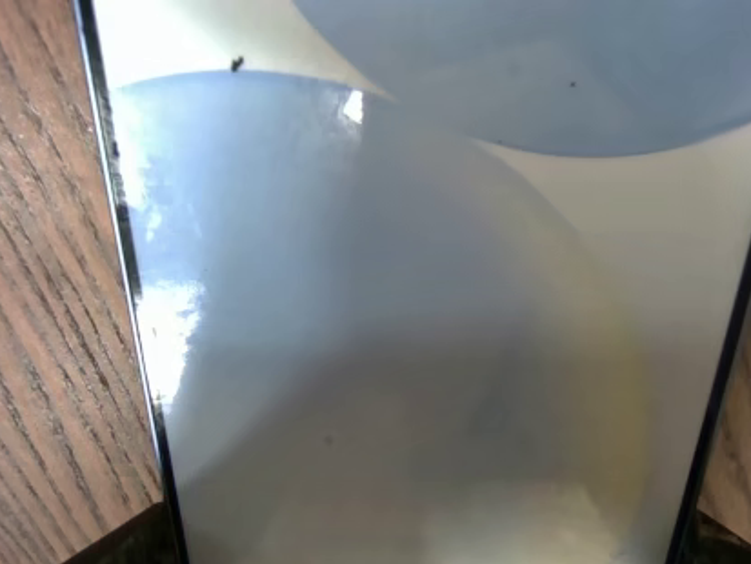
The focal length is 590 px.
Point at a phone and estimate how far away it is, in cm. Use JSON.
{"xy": [444, 190], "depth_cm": 6.7}
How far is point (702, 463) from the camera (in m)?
0.08
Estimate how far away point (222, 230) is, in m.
0.07
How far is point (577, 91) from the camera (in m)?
0.06
